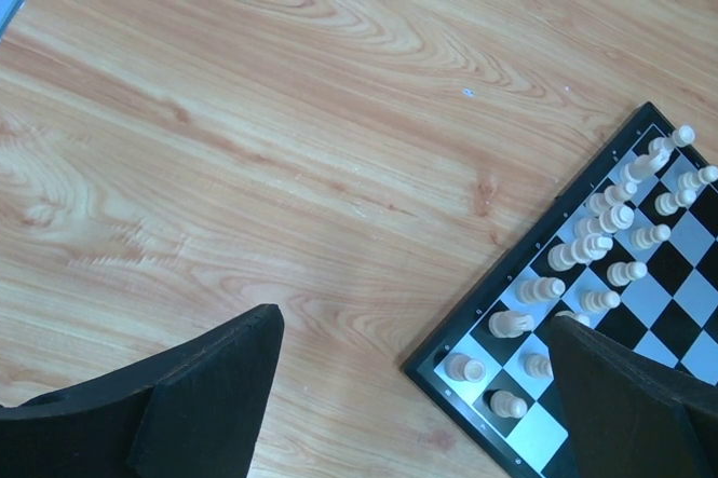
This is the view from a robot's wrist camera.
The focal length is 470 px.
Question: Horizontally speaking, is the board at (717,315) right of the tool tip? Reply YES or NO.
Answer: YES

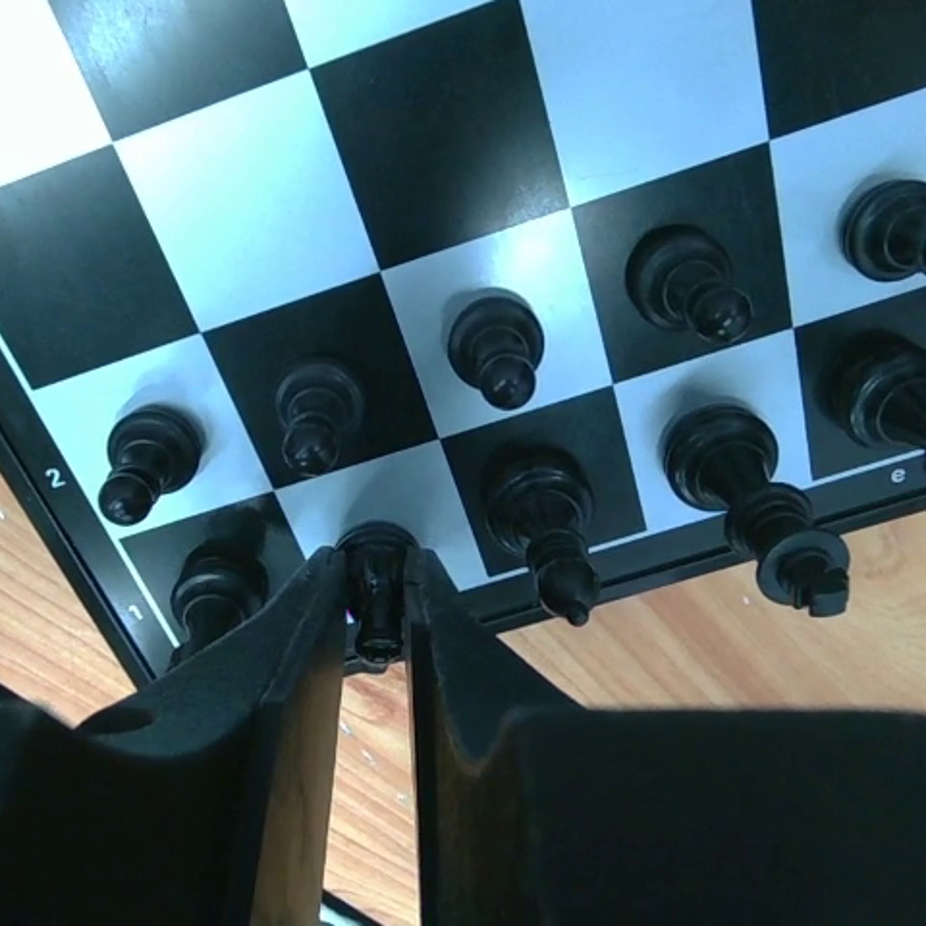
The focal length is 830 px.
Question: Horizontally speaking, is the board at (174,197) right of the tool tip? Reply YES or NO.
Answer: NO

